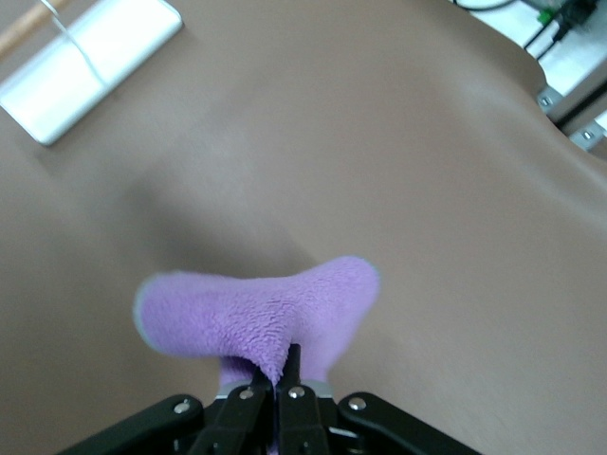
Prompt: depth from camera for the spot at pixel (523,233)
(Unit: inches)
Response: 15.0 in

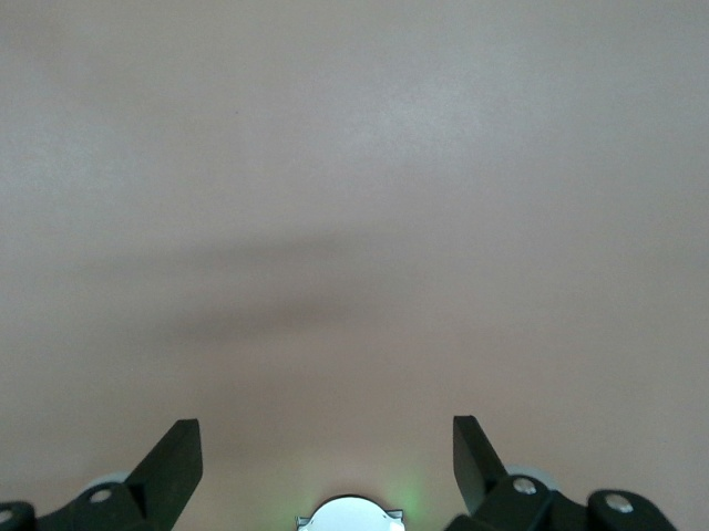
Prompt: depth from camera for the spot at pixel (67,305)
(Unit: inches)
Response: 25.6 in

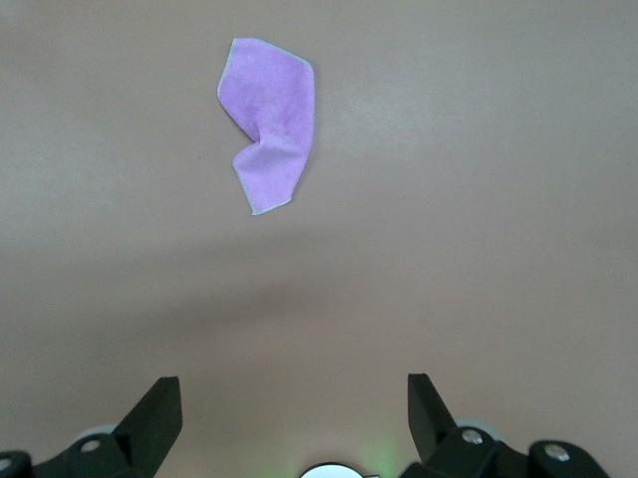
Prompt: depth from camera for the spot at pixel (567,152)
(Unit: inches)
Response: 23.7 in

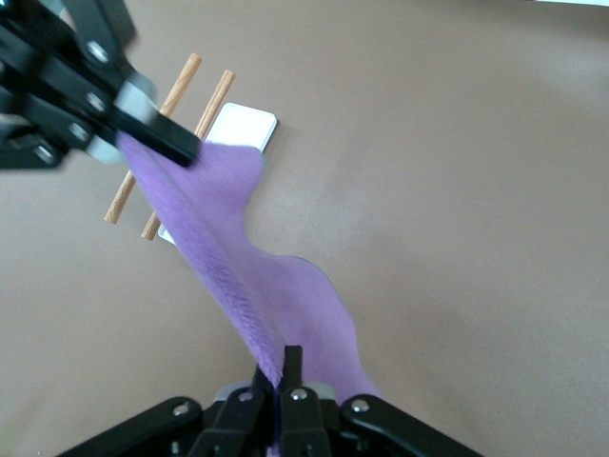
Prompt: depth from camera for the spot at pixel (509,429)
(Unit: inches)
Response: 13.6 in

